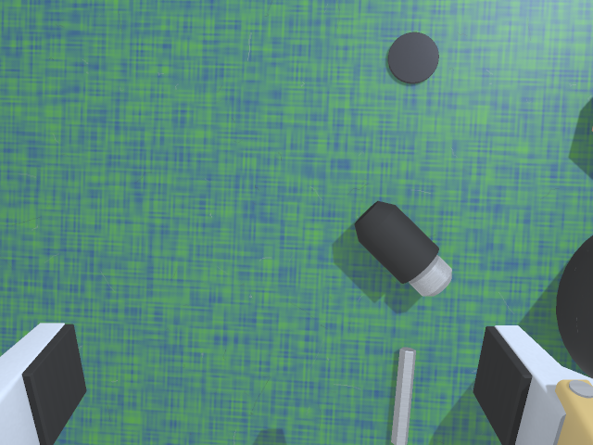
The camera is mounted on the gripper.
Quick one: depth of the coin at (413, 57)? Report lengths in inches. 8.1 in
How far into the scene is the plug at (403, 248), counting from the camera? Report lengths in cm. 18.8 cm
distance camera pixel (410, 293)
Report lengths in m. 0.213 m
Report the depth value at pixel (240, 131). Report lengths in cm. 21.5 cm
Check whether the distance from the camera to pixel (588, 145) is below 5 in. no
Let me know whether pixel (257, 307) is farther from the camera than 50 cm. no
